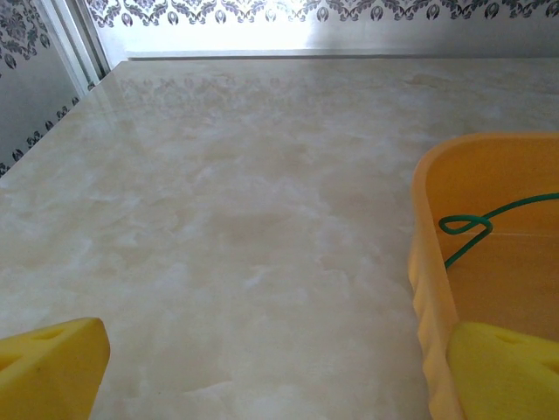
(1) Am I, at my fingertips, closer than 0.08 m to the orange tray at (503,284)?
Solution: nope
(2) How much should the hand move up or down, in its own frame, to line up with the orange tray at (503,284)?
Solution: 0.039 m down
